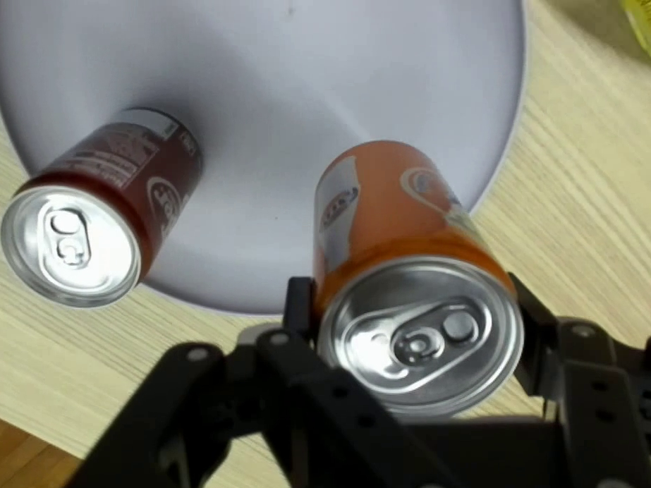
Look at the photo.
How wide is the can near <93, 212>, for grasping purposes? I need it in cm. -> I'd say 5.2 cm.
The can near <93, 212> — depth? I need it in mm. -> Roughly 189 mm from the viewpoint.
